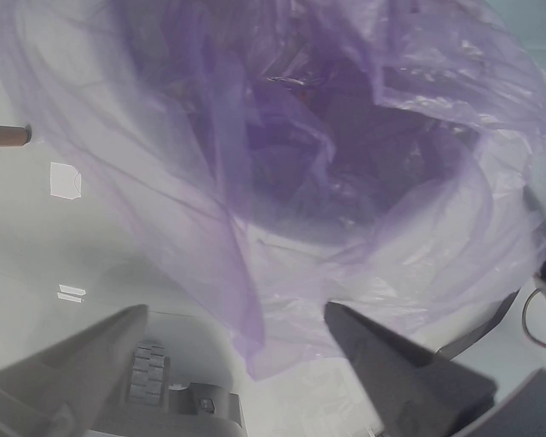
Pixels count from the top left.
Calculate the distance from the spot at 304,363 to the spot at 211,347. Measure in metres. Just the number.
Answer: 0.277
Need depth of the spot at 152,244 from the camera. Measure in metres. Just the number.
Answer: 0.298
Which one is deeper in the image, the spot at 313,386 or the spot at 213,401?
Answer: spot at 313,386
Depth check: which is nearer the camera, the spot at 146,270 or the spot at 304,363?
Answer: spot at 146,270
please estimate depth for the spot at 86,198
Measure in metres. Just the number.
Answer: 0.242
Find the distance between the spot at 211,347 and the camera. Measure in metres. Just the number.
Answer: 0.421
